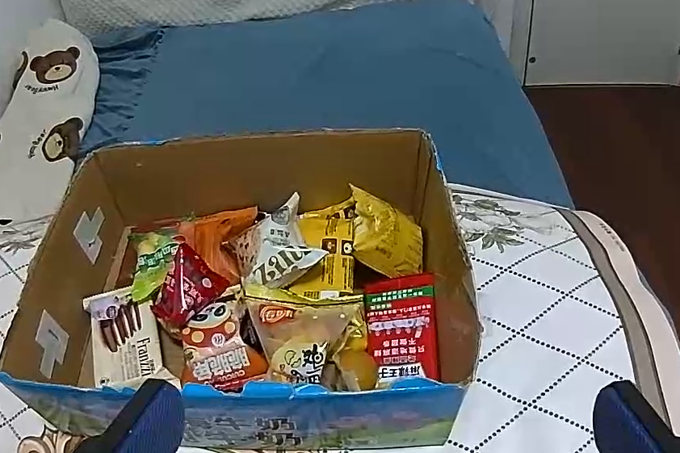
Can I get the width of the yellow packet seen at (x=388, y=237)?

About 2.3 inches, judging by the image.

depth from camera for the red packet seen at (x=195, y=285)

Somewhere near 15.2 inches.

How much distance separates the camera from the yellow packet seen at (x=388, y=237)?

The camera is 16.5 inches from the yellow packet seen at (x=388, y=237).

